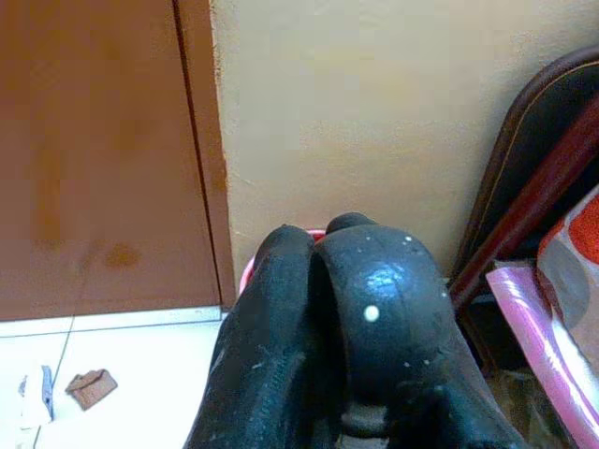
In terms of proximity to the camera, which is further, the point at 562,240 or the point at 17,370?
the point at 17,370

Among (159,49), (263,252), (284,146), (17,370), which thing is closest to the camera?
(263,252)

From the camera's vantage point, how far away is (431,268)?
0.065 meters

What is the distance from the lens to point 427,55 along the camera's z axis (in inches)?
19.51

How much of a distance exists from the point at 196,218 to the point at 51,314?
18.41 inches

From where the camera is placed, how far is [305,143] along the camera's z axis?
57.3 cm

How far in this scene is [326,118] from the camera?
0.545 m

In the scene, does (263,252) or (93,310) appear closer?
(263,252)

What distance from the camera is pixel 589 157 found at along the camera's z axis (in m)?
0.504

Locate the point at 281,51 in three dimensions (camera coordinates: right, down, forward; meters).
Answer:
(-0.022, -0.210, 0.474)

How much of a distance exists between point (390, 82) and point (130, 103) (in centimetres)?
35.3

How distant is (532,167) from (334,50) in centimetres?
36.6

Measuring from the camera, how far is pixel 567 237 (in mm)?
546

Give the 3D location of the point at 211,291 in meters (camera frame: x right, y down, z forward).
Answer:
(-0.195, 0.160, 0.840)

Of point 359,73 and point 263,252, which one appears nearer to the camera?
point 263,252

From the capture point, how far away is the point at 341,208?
26.26 inches

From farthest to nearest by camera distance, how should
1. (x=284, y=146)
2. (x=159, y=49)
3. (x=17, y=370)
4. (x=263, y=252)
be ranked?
(x=17, y=370) → (x=284, y=146) → (x=159, y=49) → (x=263, y=252)

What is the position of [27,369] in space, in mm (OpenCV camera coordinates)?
(-584, 325, 814)

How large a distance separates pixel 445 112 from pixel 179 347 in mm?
733

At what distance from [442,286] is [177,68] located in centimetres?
49.2

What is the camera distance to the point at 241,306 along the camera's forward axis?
2.60 inches

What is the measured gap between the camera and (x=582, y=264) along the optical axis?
52.8 cm

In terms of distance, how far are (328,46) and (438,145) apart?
0.794ft
